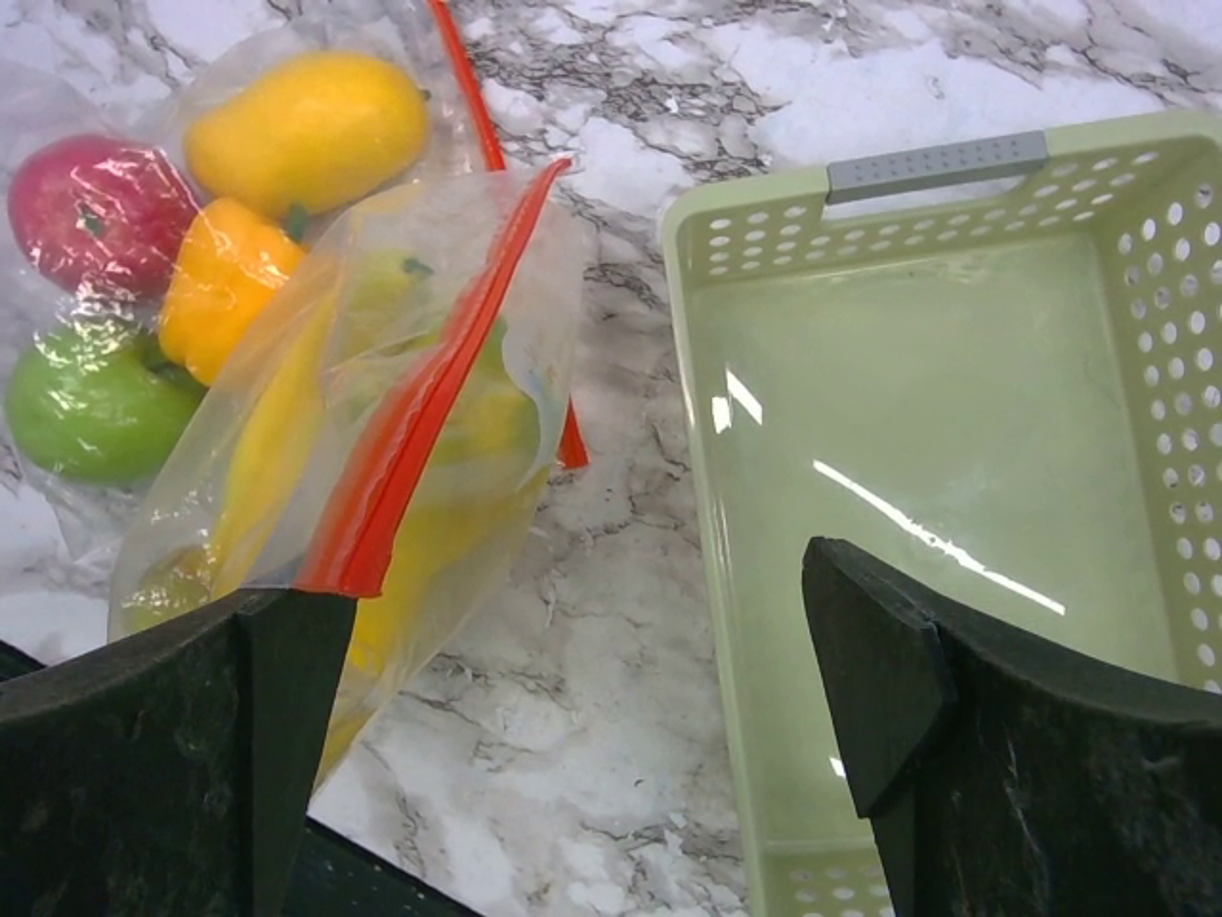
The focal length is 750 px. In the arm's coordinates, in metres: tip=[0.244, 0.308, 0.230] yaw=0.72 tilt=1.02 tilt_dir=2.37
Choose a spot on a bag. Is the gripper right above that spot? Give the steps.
Bag: at (367, 449)
Spot straight below the gripper: (654, 560)
Offset right in the picture ≈ -0.035 m
Offset up in the picture ≈ 0.018 m
Picture right, in the arm's axes = (cos(yaw), sin(yaw)) = (cos(0.72), sin(0.72)) = (0.752, 0.659)
Picture up, in the arm's axes = (-sin(yaw), cos(yaw)) = (-0.659, 0.752)
Move = offset right * picture right + offset up * picture up = -0.035 * (0.752, 0.659) + 0.018 * (-0.659, 0.752) = (-0.038, -0.010) m
Target = tip + move = (0.244, 0.308) + (-0.038, -0.010) = (0.206, 0.298) m
Length of the move = sqrt((-0.038)^2 + (-0.010)^2) = 0.039 m
Lined up (within 0.02 m)? 0.039 >= 0.02, so no
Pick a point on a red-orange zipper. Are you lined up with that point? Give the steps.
Red-orange zipper: at (346, 562)
Spot straight below the gripper: (654, 560)
Offset right in the picture ≈ -0.032 m
Offset up in the picture ≈ -0.001 m
Picture right, in the arm's axes = (cos(yaw), sin(yaw)) = (cos(0.72), sin(0.72)) = (0.752, 0.659)
Picture up, in the arm's axes = (-sin(yaw), cos(yaw)) = (-0.659, 0.752)
Move = offset right * picture right + offset up * picture up = -0.032 * (0.752, 0.659) + (-0.001) * (-0.659, 0.752) = (-0.023, -0.022) m
Target = tip + move = (0.244, 0.308) + (-0.023, -0.022) = (0.221, 0.286) m
Length of the move = sqrt((-0.023)^2 + (-0.022)^2) = 0.032 m
Lined up (within 0.02 m)? 0.032 >= 0.02, so no
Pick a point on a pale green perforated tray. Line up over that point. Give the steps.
Pale green perforated tray: at (969, 386)
Spot straight below the gripper: (654, 560)
Offset right in the picture ≈ 0.148 m
Offset up in the picture ≈ 0.078 m
Picture right, in the arm's axes = (cos(yaw), sin(yaw)) = (cos(0.72), sin(0.72)) = (0.752, 0.659)
Picture up, in the arm's axes = (-sin(yaw), cos(yaw)) = (-0.659, 0.752)
Move = offset right * picture right + offset up * picture up = 0.148 * (0.752, 0.659) + 0.078 * (-0.659, 0.752) = (0.060, 0.156) m
Target = tip + move = (0.244, 0.308) + (0.060, 0.156) = (0.304, 0.464) m
Length of the move = sqrt(0.060^2 + 0.156^2) = 0.167 m
Lined up to begin with (within 0.02 m)? 0.167 >= 0.02, so no
